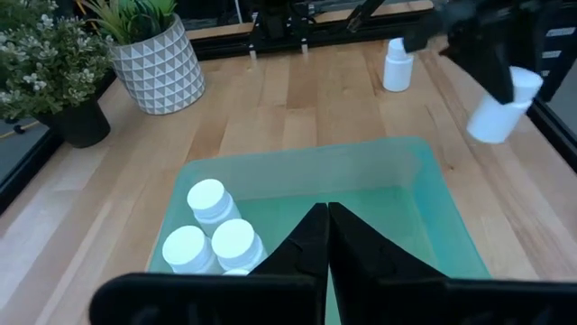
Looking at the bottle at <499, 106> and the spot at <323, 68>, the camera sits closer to the bottle at <499, 106>.
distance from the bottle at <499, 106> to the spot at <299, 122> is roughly 25.2 centimeters
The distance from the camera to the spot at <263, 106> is 49.2 centimeters.
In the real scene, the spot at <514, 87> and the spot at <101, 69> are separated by 50.2 centimeters, point to point.
